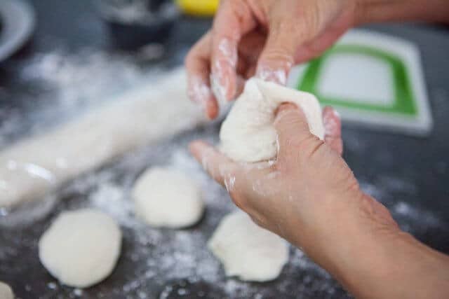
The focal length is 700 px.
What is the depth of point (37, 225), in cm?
52.1
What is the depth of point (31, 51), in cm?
68.8
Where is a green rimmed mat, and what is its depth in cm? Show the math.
Position in the image: (370, 82)
Edges: (297, 66), (429, 106)
Size in pixels = √((429 − 297)² + (106 − 66)²) = 138 px
True size ≈ 13.0 cm
Depth = focal length × true size / size in pixels = 700 × 13.0 / 138 = 65.9 cm
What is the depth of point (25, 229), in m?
0.518
